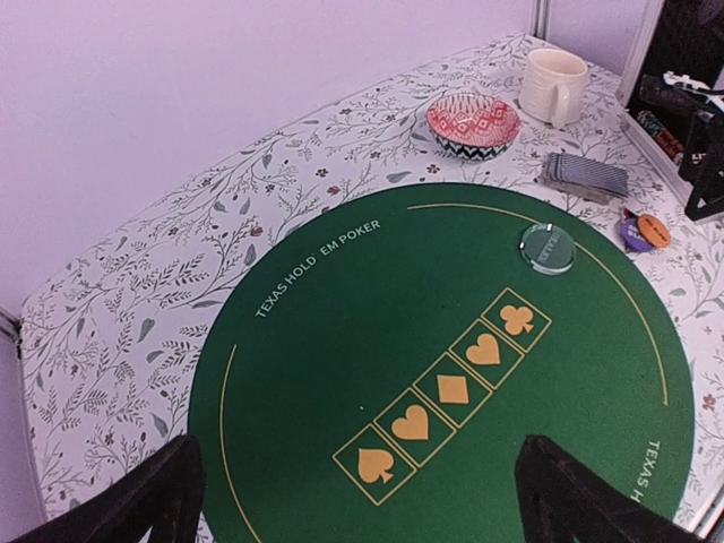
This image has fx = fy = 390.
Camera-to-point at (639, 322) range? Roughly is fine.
0.31 m

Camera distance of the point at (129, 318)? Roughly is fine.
0.40 m

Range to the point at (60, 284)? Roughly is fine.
0.45 m

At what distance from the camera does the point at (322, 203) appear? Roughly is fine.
0.46 m

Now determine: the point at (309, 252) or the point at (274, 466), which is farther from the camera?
The point at (309, 252)

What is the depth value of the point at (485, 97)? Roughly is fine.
0.46 m

